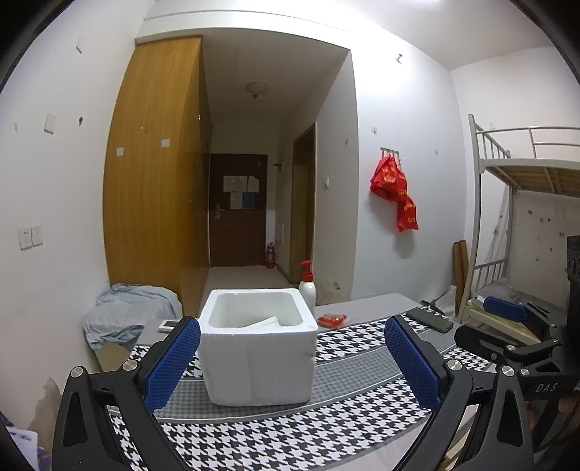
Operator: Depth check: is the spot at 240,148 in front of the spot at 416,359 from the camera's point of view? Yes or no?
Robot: No
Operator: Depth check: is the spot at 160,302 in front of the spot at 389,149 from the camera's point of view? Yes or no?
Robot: Yes
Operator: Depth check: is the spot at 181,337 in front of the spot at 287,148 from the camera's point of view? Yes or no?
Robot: Yes
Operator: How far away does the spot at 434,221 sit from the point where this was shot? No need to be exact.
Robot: 1.8 meters
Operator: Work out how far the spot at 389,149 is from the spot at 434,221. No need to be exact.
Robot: 0.9 meters
